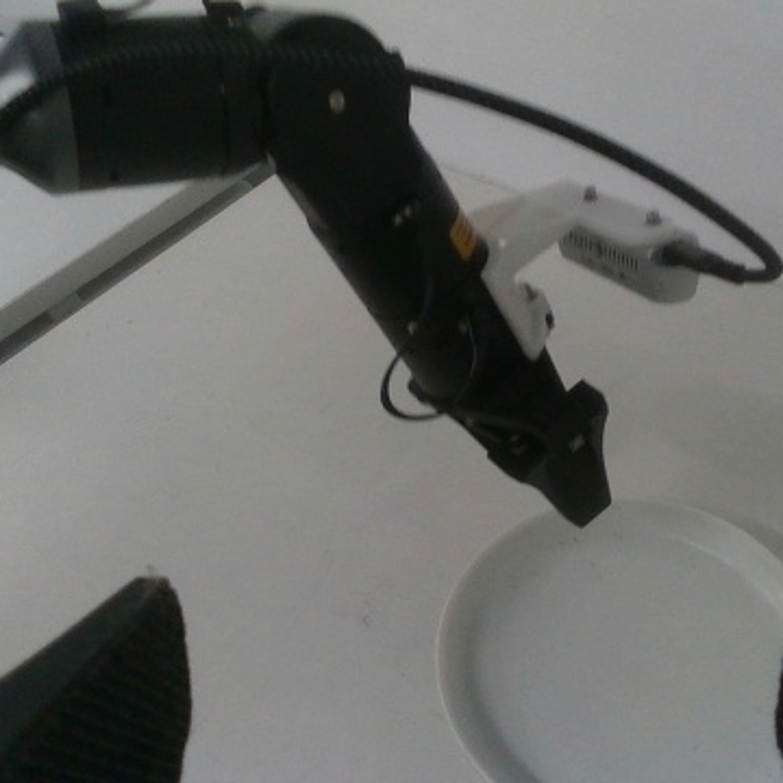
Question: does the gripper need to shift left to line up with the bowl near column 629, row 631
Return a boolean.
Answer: False

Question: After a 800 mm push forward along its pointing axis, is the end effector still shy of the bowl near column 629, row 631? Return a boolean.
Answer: False

